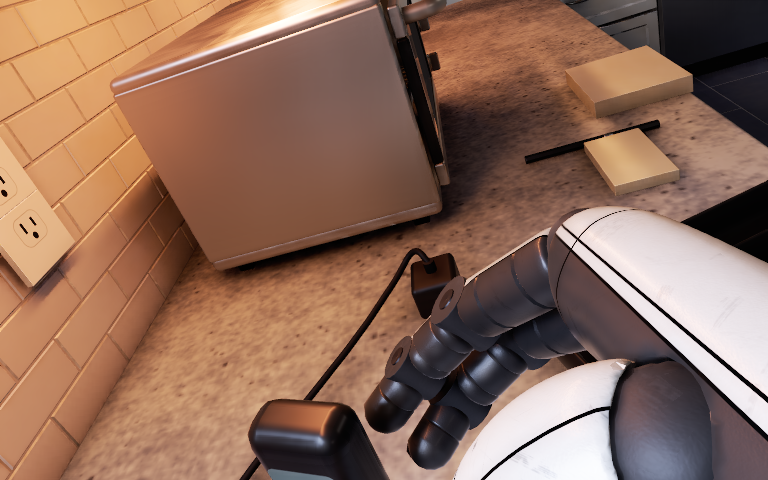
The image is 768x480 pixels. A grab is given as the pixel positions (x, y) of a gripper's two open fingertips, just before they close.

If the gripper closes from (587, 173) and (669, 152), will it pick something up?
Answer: Yes

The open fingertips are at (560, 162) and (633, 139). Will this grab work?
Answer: No

